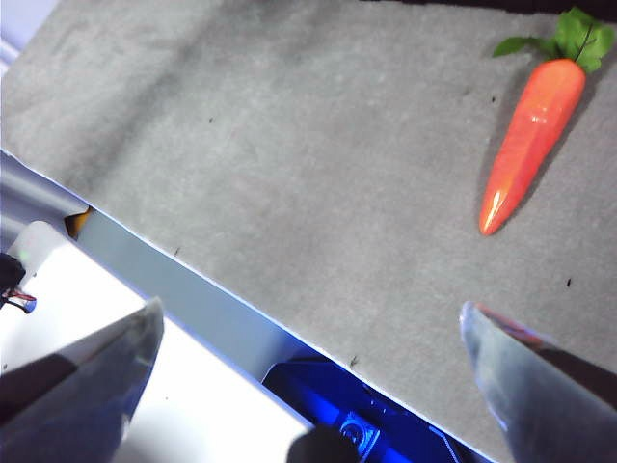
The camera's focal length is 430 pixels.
distance camera to the carrot: 314 mm
depth reading for the spot at (207, 92): 515 mm
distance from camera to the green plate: no green plate visible
